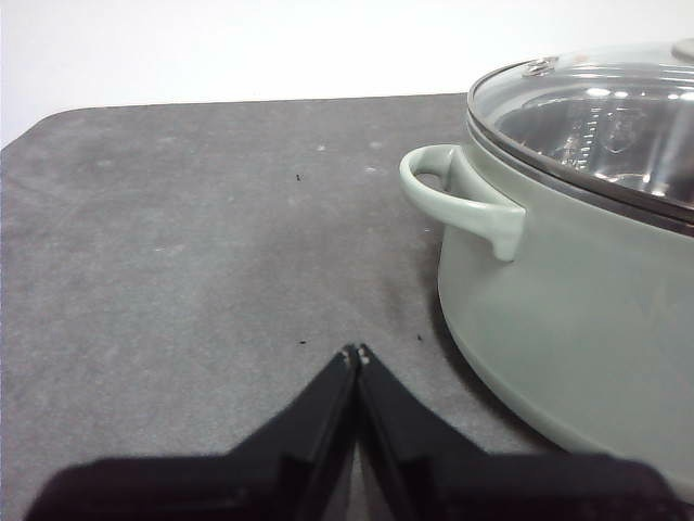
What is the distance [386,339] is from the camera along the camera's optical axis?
0.313 meters

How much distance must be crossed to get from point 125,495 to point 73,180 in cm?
53.6

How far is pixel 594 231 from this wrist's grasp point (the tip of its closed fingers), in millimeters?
101

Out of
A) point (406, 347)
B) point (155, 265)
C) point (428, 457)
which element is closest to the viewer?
point (428, 457)

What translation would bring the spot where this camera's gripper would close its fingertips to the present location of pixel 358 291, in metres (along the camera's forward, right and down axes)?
(0.219, 0.002, -0.005)

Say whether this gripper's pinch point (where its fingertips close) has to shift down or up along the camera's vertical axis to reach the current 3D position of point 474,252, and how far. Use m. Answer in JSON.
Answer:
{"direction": "up", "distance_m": 0.031}

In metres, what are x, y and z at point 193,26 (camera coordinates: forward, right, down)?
(0.674, -0.220, -0.319)

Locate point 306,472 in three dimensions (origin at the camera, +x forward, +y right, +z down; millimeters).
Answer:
(70, -7, 30)

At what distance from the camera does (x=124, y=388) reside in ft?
0.922

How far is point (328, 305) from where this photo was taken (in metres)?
0.340

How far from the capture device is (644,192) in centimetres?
16.1

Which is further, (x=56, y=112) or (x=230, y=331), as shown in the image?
(x=56, y=112)

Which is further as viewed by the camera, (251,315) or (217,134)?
(217,134)

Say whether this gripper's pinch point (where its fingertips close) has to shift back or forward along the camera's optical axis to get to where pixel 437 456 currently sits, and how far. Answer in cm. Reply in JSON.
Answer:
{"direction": "back", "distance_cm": 7.5}

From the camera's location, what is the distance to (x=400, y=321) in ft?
1.066

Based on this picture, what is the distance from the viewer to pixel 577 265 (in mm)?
184

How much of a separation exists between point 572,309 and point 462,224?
0.053 metres

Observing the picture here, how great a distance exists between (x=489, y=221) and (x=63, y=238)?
0.369 m

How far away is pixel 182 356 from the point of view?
30.1 cm

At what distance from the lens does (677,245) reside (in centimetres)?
15.7

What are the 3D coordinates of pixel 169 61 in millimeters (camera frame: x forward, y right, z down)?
(693, -259, -280)

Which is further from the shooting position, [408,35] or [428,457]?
[408,35]

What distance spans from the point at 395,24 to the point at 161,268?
0.515 m

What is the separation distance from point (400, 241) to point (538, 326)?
208 millimetres

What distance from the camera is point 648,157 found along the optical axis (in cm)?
32.4

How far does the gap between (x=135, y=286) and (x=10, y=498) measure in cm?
16.1

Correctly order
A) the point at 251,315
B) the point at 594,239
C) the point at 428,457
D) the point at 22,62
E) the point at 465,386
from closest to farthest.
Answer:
the point at 428,457, the point at 594,239, the point at 465,386, the point at 251,315, the point at 22,62
